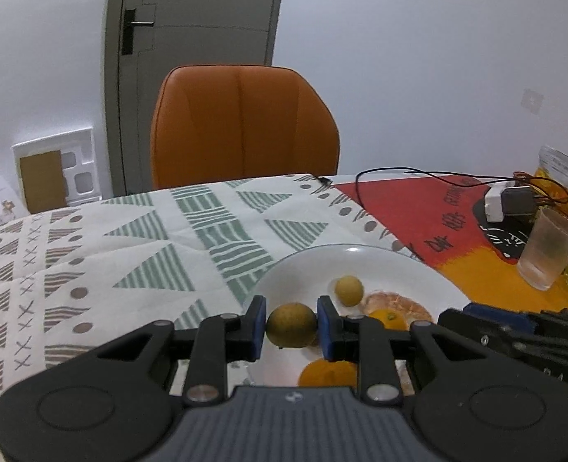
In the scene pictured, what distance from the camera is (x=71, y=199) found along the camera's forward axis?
52.81 inches

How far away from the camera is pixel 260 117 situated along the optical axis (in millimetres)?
717

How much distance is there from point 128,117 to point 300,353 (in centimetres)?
152.2

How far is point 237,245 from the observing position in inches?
13.00

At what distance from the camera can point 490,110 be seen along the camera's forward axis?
2.075 feet

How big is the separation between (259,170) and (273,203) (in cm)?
36.0

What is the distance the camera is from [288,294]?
0.252 meters

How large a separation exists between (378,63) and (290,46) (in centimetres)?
62.8

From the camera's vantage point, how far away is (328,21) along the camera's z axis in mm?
1088

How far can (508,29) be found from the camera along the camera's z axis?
1.619 feet

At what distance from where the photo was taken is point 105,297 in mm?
243

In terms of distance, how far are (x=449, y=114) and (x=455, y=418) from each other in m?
0.916

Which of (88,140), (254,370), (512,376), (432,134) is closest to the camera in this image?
(512,376)

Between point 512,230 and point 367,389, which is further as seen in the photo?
point 512,230

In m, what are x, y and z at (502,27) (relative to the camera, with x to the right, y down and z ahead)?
(0.560, -0.528, 0.509)

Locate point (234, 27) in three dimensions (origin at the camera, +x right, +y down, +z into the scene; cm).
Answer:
(-26.5, -105.7, 133.7)

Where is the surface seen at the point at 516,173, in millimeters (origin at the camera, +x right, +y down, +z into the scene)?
(507, -125, 522)

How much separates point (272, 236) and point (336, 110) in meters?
1.005

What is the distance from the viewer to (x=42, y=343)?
0.598ft

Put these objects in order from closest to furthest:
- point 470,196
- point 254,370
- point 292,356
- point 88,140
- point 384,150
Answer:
point 254,370 → point 292,356 → point 470,196 → point 384,150 → point 88,140

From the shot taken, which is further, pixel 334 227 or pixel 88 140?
pixel 88 140

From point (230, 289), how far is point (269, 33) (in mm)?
1626

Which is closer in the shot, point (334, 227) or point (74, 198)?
point (334, 227)
